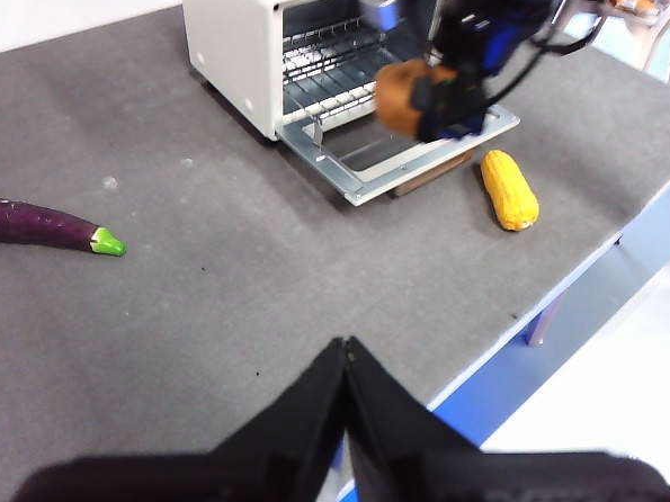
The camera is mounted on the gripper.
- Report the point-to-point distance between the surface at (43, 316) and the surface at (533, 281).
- 50.2 cm.
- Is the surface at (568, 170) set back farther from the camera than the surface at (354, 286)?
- Yes.
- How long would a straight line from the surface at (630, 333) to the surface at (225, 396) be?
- 41.0 cm.
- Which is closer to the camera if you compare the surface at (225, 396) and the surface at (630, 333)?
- The surface at (225, 396).
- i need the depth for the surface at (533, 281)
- 56.6 cm.
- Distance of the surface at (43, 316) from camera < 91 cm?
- Yes.
